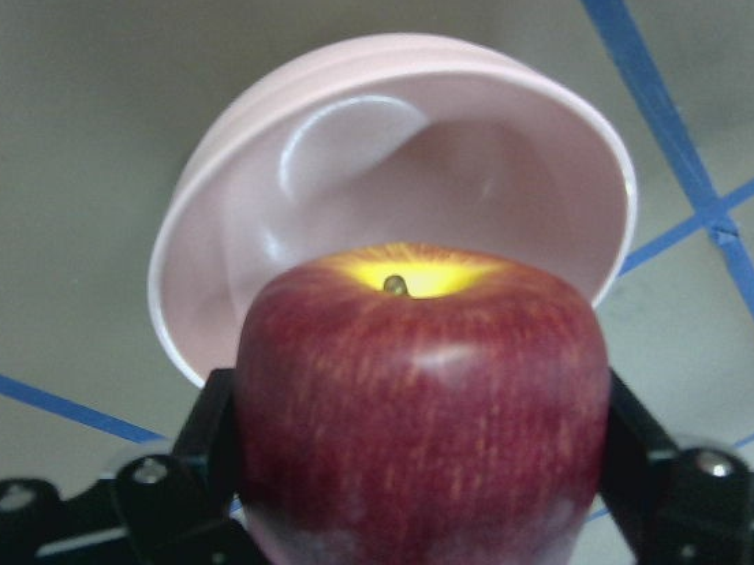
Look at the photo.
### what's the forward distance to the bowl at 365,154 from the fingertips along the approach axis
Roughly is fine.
52 millimeters

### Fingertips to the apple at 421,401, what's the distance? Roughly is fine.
53 millimeters

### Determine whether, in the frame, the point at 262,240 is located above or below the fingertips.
above

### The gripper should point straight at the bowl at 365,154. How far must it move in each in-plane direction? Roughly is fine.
left 12 millimeters, up 54 millimeters

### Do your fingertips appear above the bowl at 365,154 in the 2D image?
no

